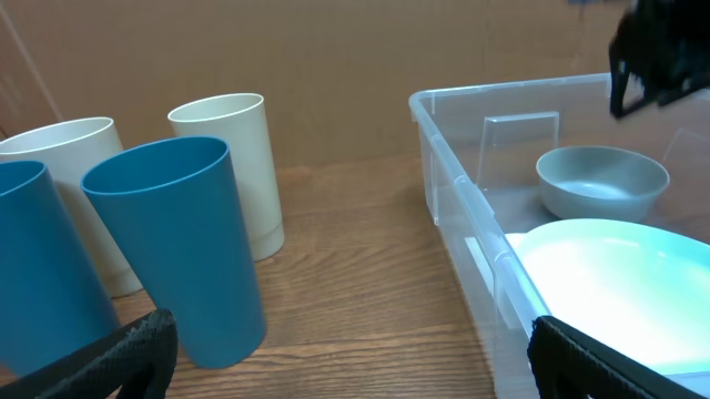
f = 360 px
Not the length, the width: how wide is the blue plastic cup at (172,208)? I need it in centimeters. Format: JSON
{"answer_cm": 7.6}

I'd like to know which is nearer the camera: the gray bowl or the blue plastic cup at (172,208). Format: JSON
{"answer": "blue plastic cup"}

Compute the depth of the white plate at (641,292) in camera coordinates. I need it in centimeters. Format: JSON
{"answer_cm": 29.0}

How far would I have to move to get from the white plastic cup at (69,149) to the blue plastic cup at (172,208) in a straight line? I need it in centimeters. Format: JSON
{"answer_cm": 16.0}

